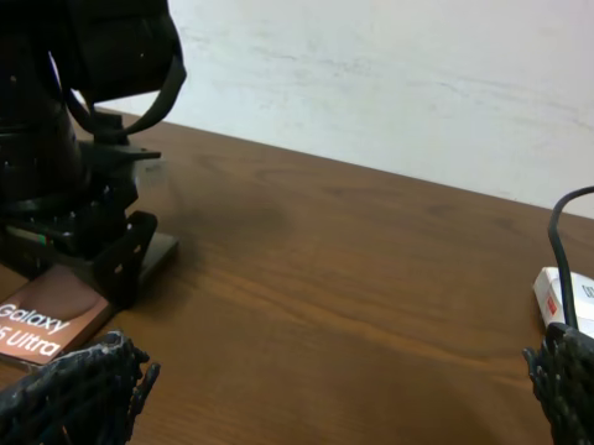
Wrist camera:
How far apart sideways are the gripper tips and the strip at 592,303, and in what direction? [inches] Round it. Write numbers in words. Right: eight inches
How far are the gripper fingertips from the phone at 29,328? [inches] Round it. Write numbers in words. Eleven inches
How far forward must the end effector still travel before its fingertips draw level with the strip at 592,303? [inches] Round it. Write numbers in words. Seven inches
